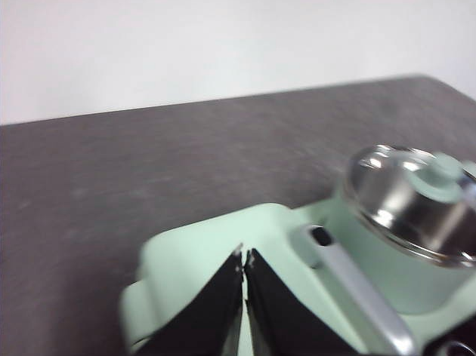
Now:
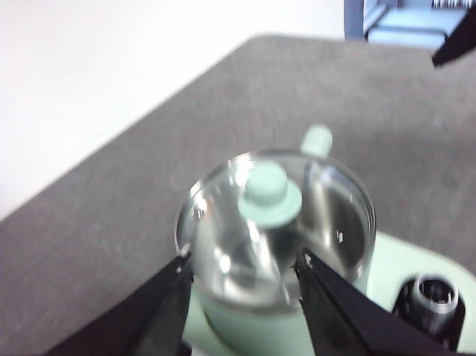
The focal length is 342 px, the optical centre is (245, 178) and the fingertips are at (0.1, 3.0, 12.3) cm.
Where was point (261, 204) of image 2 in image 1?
[428, 180]
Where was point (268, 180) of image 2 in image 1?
[450, 168]
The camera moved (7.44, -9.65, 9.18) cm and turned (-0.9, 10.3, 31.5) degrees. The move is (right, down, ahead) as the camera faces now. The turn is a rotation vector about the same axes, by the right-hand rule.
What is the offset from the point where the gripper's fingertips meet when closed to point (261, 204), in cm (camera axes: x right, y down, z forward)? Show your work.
Same point in image 1: (428, 180)
Lens distortion: small
With the camera's turn undone = (428, 180) rotated by (0.9, -10.3, -31.5) degrees = (333, 101)
Parallax in y = 101 - 204 = -103 px
Pixels from centre = 101 - 178 = -77 px
Depth = (focal length * move down - pixels from centre * move ahead) / parallax = (342 * (-9.65) - (-77) * 9.18) / (-103) = (-3300.3 - (-706.86)) / (-103) = -2593.44 / (-103) = 25.2 cm
Right of the camera = (x - centre x) * depth / focal length = (261 - 245) * 25.2 / 342 = 1.2 cm
Down from the camera = (y - centre y) * depth / focal length = (204 - 178) * 25.2 / 342 = 1.9 cm
Offset = (right, down, depth) - fingertips = (1.2, 1.9, 25.2) - (0.1, 3.0, 12.3) = (1.1, -1.1, 12.9) cm
Would the fingertips close on that exact spot? no
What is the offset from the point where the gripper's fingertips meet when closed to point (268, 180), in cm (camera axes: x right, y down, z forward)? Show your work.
Same point in image 1: (450, 168)
Lens distortion: small
With the camera's turn undone = (450, 168) rotated by (0.9, -10.3, -31.5) degrees = (344, 82)
Parallax in y = 82 - 180 = -98 px
Pixels from centre = 82 - 178 = -96 px
Depth = (focal length * move down - pixels from centre * move ahead) / parallax = (342 * (-9.65) - (-96) * 9.18) / (-98) = (-3300.3 - (-881.28)) / (-98) = -2419.02 / (-98) = 24.7 cm
Right of the camera = (x - centre x) * depth / focal length = (268 - 245) * 24.7 / 342 = 1.7 cm
Down from the camera = (y - centre y) * depth / focal length = (180 - 178) * 24.7 / 342 = 0.1 cm
Offset = (right, down, depth) - fingertips = (1.7, 0.1, 24.7) - (0.1, 3.0, 12.3) = (1.6, -2.9, 12.4) cm
Would the fingertips close on that exact spot? no
